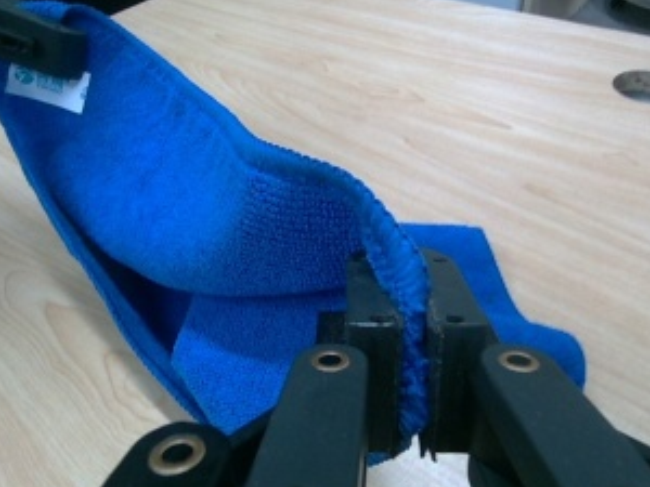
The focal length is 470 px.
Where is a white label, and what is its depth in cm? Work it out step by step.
Location: (46, 87)
Opposite edges: (6, 77), (85, 93)
Apparent size = sqrt((85 - 6)^2 + (93 - 77)^2) = 81 px
Real size: about 3.6 cm
Depth = focal length * real size / apparent size = 470 * 3.6 / 81 = 20.9 cm
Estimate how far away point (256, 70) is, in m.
0.426
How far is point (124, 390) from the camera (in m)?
0.220
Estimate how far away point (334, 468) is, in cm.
5.2
